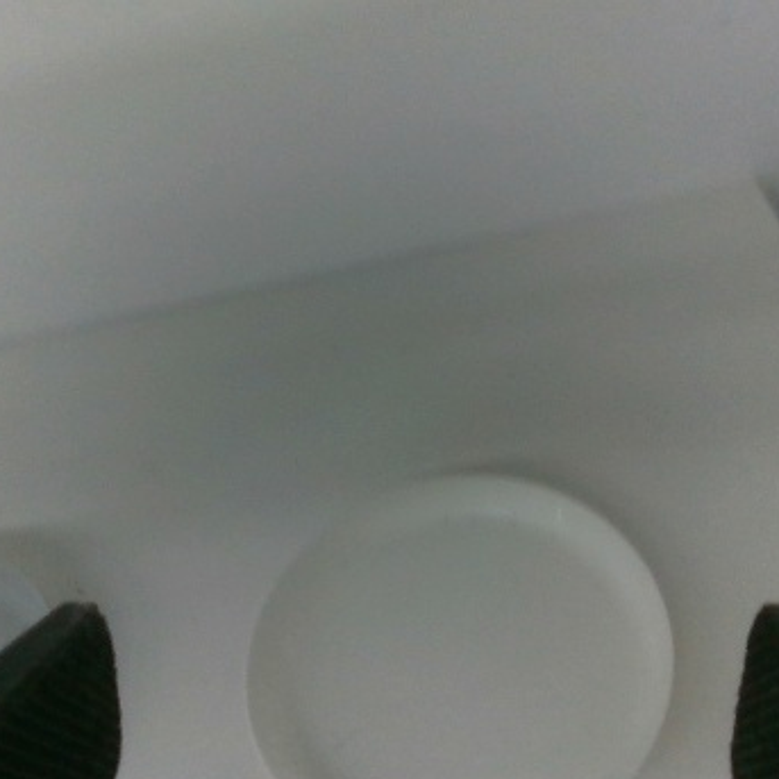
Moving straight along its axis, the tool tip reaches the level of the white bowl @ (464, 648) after 29.2 centimeters.
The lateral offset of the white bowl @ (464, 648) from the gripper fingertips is 3.4 centimeters to the right.
